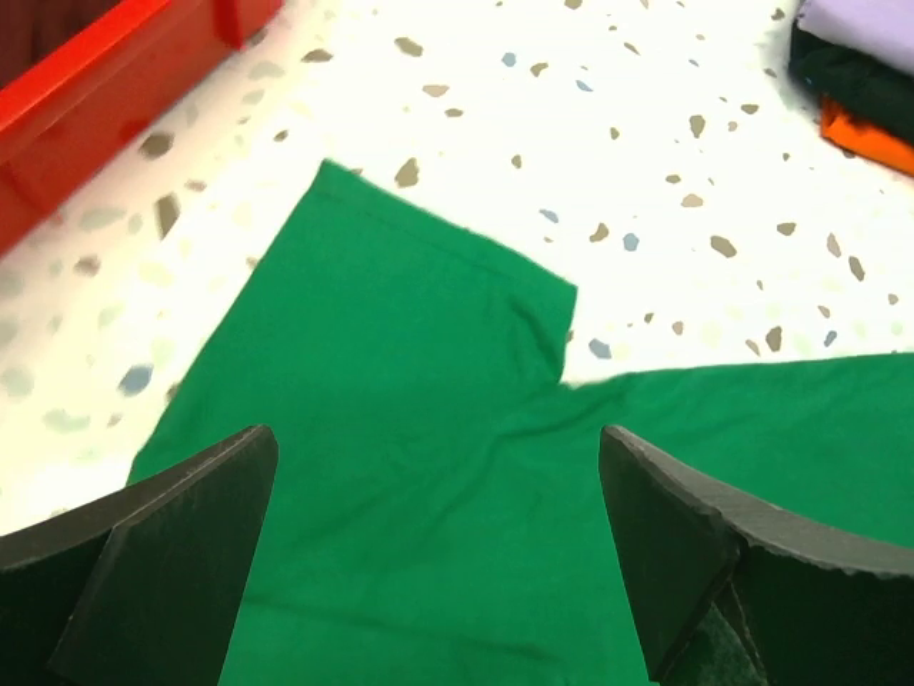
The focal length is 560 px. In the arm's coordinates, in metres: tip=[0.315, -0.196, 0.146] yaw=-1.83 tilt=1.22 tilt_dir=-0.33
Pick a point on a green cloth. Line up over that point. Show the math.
Green cloth: at (436, 550)
Going straight down, the gripper lands at: (391, 494)
Offset right in the picture ~ 0.022 m
Offset up in the picture ~ -0.025 m
Picture right, in the arm's axes = (cos(yaw), sin(yaw)) = (cos(-1.83), sin(-1.83)) = (-0.256, -0.967)
Picture up, in the arm's axes = (-sin(yaw), cos(yaw)) = (0.967, -0.256)
Move = offset right * picture right + offset up * picture up = 0.022 * (-0.256, -0.967) + (-0.025) * (0.967, -0.256) = (-0.030, -0.015) m
Target = tip + move = (0.315, -0.196) + (-0.030, -0.015) = (0.285, -0.211) m
Distance to move = sqrt((-0.030)**2 + (-0.015)**2) = 0.034 m
Lined up already (within 0.02 m)? 0.034 >= 0.02, so no
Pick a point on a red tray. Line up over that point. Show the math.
Red tray: at (100, 89)
Going straight down, the gripper lands at: (391, 494)
Offset right in the picture ~ -0.146 m
Offset up in the picture ~ 0.169 m
Picture right, in the arm's axes = (cos(yaw), sin(yaw)) = (cos(-1.83), sin(-1.83)) = (-0.256, -0.967)
Picture up, in the arm's axes = (-sin(yaw), cos(yaw)) = (0.967, -0.256)
Move = offset right * picture right + offset up * picture up = -0.146 * (-0.256, -0.967) + 0.169 * (0.967, -0.256) = (0.201, 0.098) m
Target = tip + move = (0.315, -0.196) + (0.201, 0.098) = (0.516, -0.098) m
Distance to move = sqrt(0.201**2 + 0.098**2) = 0.224 m
Lined up already (within 0.02 m)? 0.224 >= 0.02, so no
